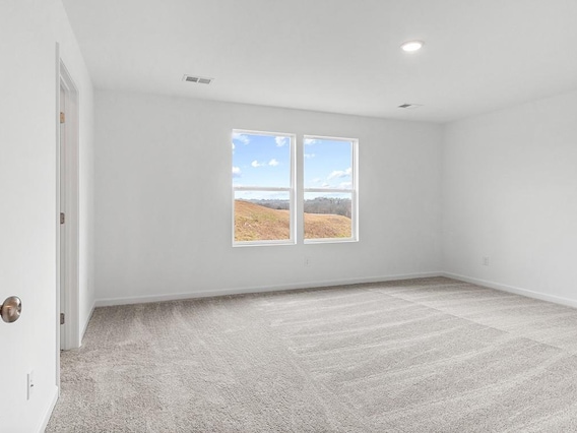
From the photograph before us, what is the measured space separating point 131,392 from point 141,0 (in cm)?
252

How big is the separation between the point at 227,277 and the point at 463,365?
2.95 metres

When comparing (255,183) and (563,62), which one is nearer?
(563,62)

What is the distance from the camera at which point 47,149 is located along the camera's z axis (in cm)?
204

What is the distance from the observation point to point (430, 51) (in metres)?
3.34

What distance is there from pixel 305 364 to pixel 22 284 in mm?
1931

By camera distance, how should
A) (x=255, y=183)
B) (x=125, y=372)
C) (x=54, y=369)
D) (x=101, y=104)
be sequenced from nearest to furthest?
1. (x=54, y=369)
2. (x=125, y=372)
3. (x=101, y=104)
4. (x=255, y=183)

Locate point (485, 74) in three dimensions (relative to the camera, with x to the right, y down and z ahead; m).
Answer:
(1.99, -1.44, 3.93)

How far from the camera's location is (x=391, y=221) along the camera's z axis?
5.97 m

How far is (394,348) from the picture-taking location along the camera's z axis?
317 cm

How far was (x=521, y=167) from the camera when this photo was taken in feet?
16.8

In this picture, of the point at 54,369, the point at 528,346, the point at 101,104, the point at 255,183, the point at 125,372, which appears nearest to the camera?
the point at 54,369

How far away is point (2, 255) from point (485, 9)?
10.3 feet

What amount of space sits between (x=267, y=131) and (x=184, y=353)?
3123 mm

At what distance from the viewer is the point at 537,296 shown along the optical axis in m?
4.94

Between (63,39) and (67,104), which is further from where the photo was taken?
(67,104)

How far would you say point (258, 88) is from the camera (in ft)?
14.1

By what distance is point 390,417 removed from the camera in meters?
2.13

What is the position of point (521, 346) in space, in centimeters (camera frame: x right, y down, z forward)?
(195, 109, 326)

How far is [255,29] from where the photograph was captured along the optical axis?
9.46 feet

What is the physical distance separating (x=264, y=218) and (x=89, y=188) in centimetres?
223

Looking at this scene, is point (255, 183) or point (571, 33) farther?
point (255, 183)

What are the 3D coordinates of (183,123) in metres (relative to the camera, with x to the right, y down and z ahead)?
(-1.30, -1.15, 4.63)
